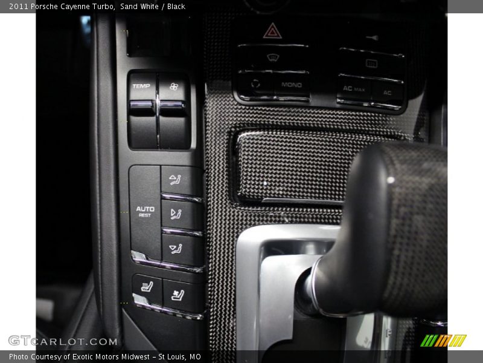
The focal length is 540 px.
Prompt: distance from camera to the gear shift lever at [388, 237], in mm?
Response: 257 millimetres.

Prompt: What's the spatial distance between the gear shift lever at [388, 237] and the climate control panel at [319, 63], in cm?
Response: 15.0 centimetres.

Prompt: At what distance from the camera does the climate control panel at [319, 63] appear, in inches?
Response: 14.3 inches.

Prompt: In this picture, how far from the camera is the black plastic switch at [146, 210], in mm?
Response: 369 millimetres.

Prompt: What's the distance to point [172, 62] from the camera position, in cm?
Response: 36.1 centimetres.

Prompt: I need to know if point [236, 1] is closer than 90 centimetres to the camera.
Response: Yes.

